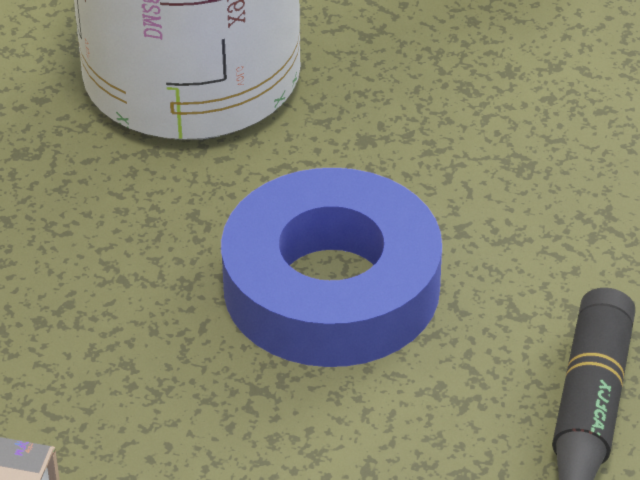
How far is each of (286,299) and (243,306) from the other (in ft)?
0.048

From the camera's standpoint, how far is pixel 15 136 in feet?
2.387

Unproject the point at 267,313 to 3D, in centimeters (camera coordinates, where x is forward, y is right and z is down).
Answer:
(64.6, -1.5, 2.2)

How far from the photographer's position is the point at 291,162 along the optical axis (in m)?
0.717

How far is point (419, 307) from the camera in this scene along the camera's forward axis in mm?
654

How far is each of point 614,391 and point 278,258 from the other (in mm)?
109

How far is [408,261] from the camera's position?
25.91 inches

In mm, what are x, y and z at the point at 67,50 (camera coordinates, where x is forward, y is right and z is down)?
(759, -87, -66)

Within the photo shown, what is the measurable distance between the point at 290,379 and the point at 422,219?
66 millimetres

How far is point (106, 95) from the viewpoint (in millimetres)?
719

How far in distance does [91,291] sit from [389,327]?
96 millimetres

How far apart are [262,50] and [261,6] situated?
0.059 feet

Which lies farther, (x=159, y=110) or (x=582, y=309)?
(x=159, y=110)

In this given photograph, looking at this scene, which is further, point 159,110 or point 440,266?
point 159,110

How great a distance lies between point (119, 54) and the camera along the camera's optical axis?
2.296ft

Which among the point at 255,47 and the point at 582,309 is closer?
the point at 582,309

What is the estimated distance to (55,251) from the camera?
68.9 centimetres

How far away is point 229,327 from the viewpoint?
665 millimetres

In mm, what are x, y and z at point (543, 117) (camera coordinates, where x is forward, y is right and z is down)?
(732, 75, -41)

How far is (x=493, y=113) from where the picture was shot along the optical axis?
0.734m

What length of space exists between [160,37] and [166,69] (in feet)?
0.043
